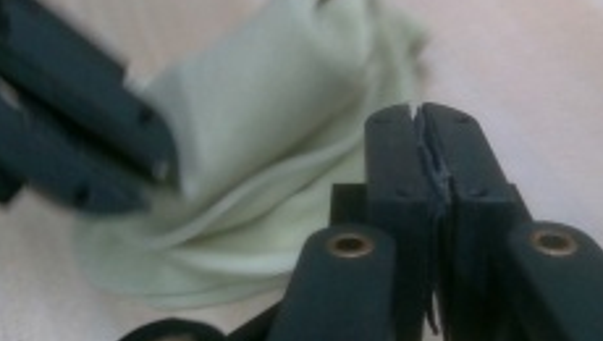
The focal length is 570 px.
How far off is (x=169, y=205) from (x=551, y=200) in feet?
0.28

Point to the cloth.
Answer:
[268, 106]

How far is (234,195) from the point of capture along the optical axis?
0.12m

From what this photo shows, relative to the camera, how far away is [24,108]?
110mm

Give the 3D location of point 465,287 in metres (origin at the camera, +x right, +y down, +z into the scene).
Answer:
(0.021, 0.015, 0.072)

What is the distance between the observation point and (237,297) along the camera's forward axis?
0.12 m

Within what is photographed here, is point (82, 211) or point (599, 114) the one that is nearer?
point (82, 211)

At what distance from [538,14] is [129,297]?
13.0cm

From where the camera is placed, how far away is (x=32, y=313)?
147 mm

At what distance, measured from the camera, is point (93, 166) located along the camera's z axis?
0.338ft

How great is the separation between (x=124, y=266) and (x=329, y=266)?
94 millimetres

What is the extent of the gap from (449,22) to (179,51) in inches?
3.22

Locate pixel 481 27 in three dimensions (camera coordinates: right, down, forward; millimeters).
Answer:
(51, -41, 156)

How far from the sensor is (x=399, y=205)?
0.07m

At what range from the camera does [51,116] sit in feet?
0.37

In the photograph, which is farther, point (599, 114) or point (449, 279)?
point (599, 114)

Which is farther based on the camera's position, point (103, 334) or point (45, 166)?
point (103, 334)

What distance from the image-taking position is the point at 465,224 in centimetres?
6.9
